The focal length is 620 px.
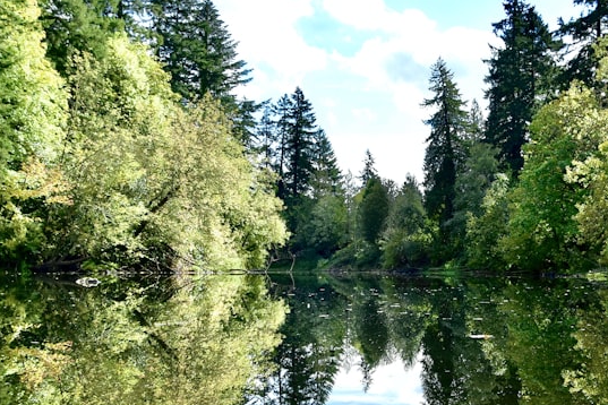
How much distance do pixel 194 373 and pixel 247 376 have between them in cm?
50

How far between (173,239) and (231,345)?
1693 cm

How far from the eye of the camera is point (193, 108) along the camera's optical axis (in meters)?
30.1

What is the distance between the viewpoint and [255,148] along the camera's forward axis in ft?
154

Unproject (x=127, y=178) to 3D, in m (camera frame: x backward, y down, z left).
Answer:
(-22.18, -0.74, 5.86)

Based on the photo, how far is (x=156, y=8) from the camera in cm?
4104

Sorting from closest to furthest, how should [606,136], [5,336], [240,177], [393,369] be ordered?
1. [393,369]
2. [5,336]
3. [606,136]
4. [240,177]

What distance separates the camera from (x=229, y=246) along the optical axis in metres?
27.8

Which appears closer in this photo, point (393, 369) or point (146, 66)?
point (393, 369)

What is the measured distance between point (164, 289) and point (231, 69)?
129 ft

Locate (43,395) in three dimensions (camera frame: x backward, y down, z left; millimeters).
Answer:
(-5116, 1555, 2049)

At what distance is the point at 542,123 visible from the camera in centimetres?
2691

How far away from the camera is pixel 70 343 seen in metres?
7.85

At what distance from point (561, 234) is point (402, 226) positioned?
71.2 ft

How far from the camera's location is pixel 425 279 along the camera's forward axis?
30.9 meters

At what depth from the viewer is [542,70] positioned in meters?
41.5

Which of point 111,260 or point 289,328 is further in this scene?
point 111,260

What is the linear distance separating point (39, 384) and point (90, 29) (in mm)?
26913

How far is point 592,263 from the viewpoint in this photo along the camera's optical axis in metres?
25.4

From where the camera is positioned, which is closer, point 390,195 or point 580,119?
point 580,119

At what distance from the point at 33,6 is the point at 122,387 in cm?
2063

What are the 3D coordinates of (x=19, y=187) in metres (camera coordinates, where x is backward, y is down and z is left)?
(-21.23, -0.38, 8.88)

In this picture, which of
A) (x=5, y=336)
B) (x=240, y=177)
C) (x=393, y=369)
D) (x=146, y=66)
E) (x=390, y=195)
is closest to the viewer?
(x=393, y=369)
